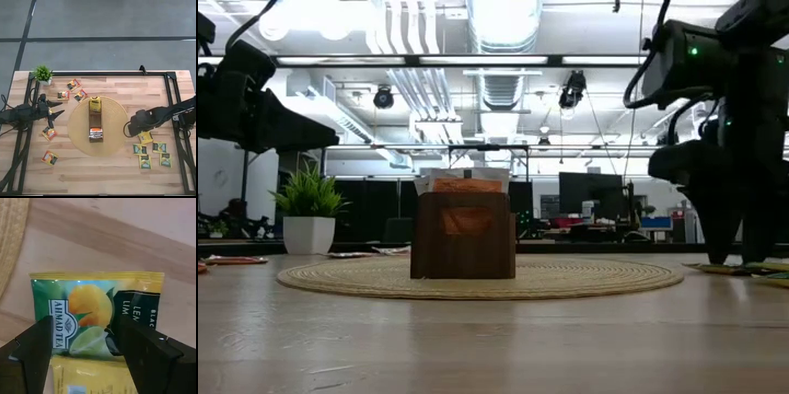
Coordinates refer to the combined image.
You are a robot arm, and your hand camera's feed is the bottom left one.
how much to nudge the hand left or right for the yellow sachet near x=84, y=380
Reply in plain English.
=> That's 0.2 cm left.
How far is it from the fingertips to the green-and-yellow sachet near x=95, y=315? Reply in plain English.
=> The gap is 0.6 cm.
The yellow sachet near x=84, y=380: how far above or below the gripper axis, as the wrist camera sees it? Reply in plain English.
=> 4.6 cm down.
